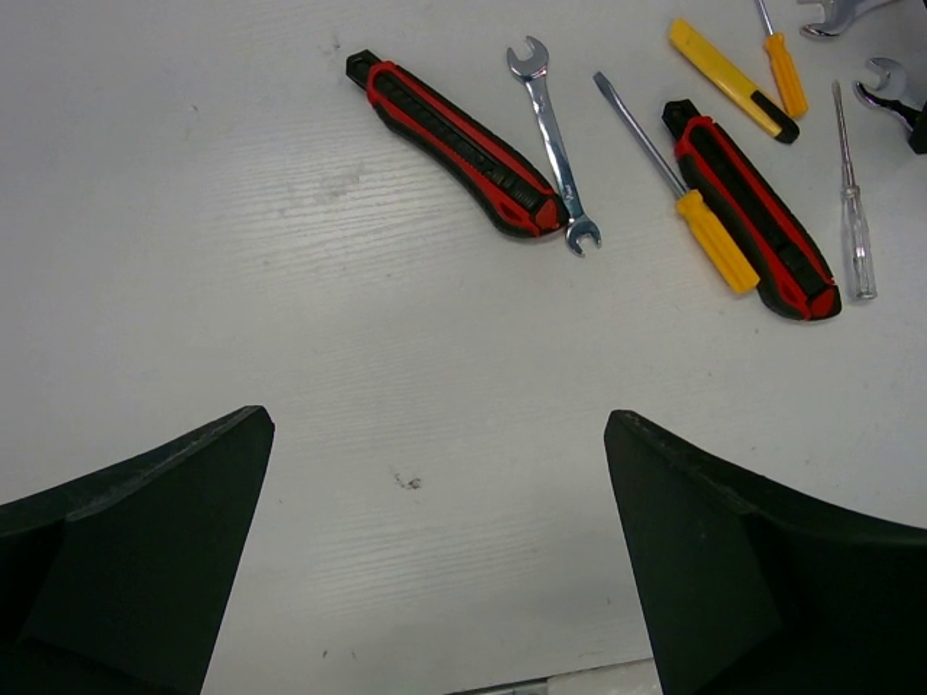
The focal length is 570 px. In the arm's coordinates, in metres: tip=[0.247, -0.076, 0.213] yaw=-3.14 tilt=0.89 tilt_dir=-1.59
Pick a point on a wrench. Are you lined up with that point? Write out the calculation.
Wrench: pixel (529, 71)
Where the gripper would land if it went straight down: (443, 386)
Gap right in the picture ≈ 0.051 m
Gap up in the picture ≈ 0.191 m
Picture right, in the arm's axes = (cos(yaw), sin(yaw)) = (cos(-3.14), sin(-3.14)) = (-1.000, -0.002)
Picture up, in the arm's axes = (-sin(yaw), cos(yaw)) = (0.002, -1.000)
Move = gap right × picture right + gap up × picture up = 0.051 × (-1.000, -0.002) + 0.191 × (0.002, -1.000) = (-0.051, -0.191) m
Target = tip + move = (0.247, -0.076) + (-0.051, -0.191) = (0.196, -0.267) m
Length of the move = √((-0.051)² + (-0.191)²) = 0.198 m
Lined up (within 0.02 m)? 0.198 ≥ 0.02, so no
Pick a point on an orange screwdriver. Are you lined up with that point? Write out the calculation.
Orange screwdriver: pixel (784, 65)
Where the gripper would land if it went straight down: (443, 386)
Gap right in the picture ≈ 0.203 m
Gap up in the picture ≈ 0.193 m
Picture right, in the arm's axes = (cos(yaw), sin(yaw)) = (cos(-3.14), sin(-3.14)) = (-1.000, -0.002)
Picture up, in the arm's axes = (-sin(yaw), cos(yaw)) = (0.002, -1.000)
Move = gap right × picture right + gap up × picture up = 0.203 × (-1.000, -0.002) + 0.193 × (0.002, -1.000) = (-0.203, -0.193) m
Target = tip + move = (0.247, -0.076) + (-0.203, -0.193) = (0.044, -0.269) m
Length of the move = √((-0.203)² + (-0.193)²) = 0.280 m
Lined up (within 0.02 m)? 0.280 ≥ 0.02, so no
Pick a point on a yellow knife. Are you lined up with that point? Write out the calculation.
Yellow knife: pixel (687, 39)
Where the gripper would land if it went straight down: (443, 386)
Gap right in the picture ≈ 0.145 m
Gap up in the picture ≈ 0.208 m
Picture right, in the arm's axes = (cos(yaw), sin(yaw)) = (cos(-3.14), sin(-3.14)) = (-1.000, -0.002)
Picture up, in the arm's axes = (-sin(yaw), cos(yaw)) = (0.002, -1.000)
Move = gap right × picture right + gap up × picture up = 0.145 × (-1.000, -0.002) + 0.208 × (0.002, -1.000) = (-0.145, -0.208) m
Target = tip + move = (0.247, -0.076) + (-0.145, -0.208) = (0.102, -0.284) m
Length of the move = √((-0.145)² + (-0.208)²) = 0.254 m
Lined up (within 0.02 m)? 0.254 ≥ 0.02, so no
